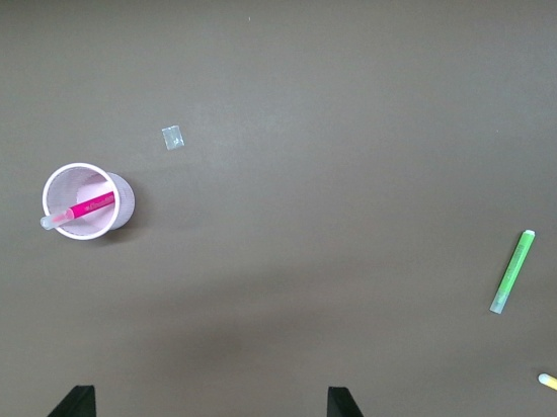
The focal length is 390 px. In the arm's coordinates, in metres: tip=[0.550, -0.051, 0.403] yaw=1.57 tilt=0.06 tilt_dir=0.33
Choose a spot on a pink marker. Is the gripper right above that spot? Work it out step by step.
Pink marker: pixel (51, 222)
Going straight down, the gripper lands at: (225, 248)
Error right in the picture ≈ -0.201 m
Error up in the picture ≈ 0.051 m
Picture right, in the arm's axes = (cos(yaw), sin(yaw)) = (cos(1.57), sin(1.57)) = (0.001, 1.000)
Picture up, in the arm's axes = (-sin(yaw), cos(yaw)) = (-1.000, 0.001)
Move = error right · picture right + error up · picture up = -0.201 · (0.001, 1.000) + 0.051 · (-1.000, 0.001) = (-0.051, -0.201) m
New position = tip + move = (0.550, -0.051) + (-0.051, -0.201) = (0.499, -0.252) m
Distance to move = √((-0.051)² + (-0.201)²) = 0.207 m
Lined up (within 0.02 m)? 0.207 ≥ 0.02, so no
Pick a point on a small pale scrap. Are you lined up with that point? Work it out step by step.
Small pale scrap: pixel (172, 136)
Going straight down, the gripper lands at: (225, 248)
Error right in the picture ≈ -0.070 m
Error up in the picture ≈ 0.160 m
Picture right, in the arm's axes = (cos(yaw), sin(yaw)) = (cos(1.57), sin(1.57)) = (0.001, 1.000)
Picture up, in the arm's axes = (-sin(yaw), cos(yaw)) = (-1.000, 0.001)
Move = error right · picture right + error up · picture up = -0.070 · (0.001, 1.000) + 0.160 · (-1.000, 0.001) = (-0.160, -0.070) m
New position = tip + move = (0.550, -0.051) + (-0.160, -0.070) = (0.390, -0.121) m
Distance to move = √((-0.160)² + (-0.070)²) = 0.175 m
Lined up (within 0.02 m)? 0.175 ≥ 0.02, so no
